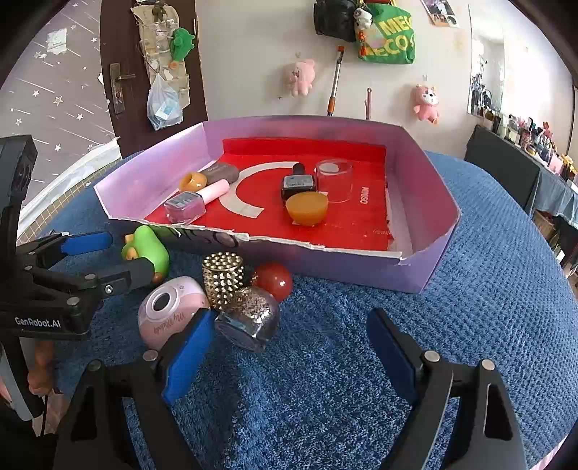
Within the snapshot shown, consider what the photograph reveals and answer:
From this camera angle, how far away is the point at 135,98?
65.5cm

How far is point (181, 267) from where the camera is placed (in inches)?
6.53

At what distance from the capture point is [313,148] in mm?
294

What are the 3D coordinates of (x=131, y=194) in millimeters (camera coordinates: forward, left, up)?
(216, 195, 70)

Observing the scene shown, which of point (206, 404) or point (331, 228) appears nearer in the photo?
point (206, 404)

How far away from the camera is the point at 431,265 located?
11.5 centimetres

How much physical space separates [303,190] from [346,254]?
10.9cm

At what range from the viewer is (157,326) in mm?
104

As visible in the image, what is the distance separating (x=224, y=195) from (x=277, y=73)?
127.8 cm

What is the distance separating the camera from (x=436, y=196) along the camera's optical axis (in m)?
0.123

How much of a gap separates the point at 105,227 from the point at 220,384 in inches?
10.55

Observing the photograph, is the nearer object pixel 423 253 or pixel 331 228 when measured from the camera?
pixel 423 253

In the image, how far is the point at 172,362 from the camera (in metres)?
0.066

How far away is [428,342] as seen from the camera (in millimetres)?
110

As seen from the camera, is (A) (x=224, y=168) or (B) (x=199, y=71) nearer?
(A) (x=224, y=168)

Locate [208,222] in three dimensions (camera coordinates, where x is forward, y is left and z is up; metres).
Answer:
(0.206, 0.079, 0.028)

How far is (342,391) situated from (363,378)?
0.045 feet
